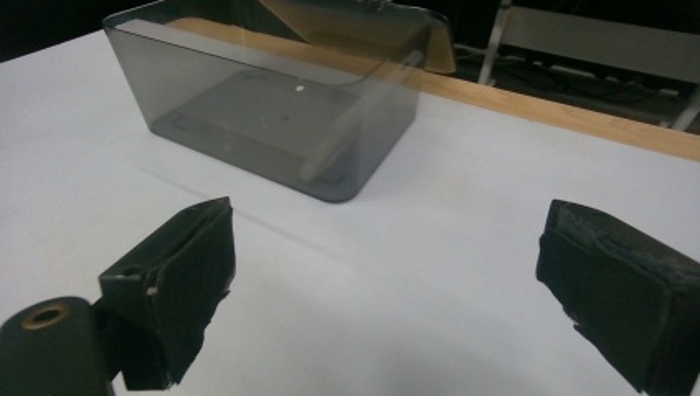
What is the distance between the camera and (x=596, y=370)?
191 millimetres

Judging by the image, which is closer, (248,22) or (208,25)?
(208,25)

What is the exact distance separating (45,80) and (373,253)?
444 millimetres

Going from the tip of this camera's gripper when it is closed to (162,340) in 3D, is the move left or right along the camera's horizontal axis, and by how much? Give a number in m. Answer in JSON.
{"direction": "left", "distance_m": 0.042}

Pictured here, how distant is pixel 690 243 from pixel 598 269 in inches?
10.48

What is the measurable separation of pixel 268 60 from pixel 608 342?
1.441ft

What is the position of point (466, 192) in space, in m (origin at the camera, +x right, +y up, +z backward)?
(0.094, 0.004, -0.290)

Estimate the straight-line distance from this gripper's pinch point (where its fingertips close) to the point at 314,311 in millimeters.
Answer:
122

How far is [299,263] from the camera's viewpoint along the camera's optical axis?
238mm

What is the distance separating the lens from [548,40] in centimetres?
143.7

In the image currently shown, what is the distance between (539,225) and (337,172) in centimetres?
15.5

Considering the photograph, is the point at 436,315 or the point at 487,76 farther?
the point at 487,76

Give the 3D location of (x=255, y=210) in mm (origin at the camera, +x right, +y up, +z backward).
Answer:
(-71, -10, -271)

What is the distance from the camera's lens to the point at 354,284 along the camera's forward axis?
0.745 feet

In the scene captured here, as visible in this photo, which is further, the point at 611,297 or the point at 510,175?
the point at 510,175

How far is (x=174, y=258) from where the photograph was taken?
2.57 inches

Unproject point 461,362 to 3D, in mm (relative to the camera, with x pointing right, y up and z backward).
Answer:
(61, -89, -193)

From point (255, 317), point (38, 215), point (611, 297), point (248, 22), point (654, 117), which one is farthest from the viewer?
point (654, 117)

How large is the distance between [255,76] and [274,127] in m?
0.037

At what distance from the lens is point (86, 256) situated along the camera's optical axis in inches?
9.37

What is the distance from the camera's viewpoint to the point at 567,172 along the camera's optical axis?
1.020 ft

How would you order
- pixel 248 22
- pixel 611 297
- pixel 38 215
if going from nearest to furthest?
pixel 611 297, pixel 38 215, pixel 248 22

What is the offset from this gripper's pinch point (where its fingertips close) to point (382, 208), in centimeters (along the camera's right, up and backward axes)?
(1.6, -0.2, -16.2)

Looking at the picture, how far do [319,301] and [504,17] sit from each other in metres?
1.595

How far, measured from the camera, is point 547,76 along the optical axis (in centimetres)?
184.2

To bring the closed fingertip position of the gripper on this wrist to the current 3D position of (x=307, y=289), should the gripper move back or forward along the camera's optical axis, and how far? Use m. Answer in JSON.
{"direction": "forward", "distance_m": 0.111}

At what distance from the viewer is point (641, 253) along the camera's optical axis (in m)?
0.066
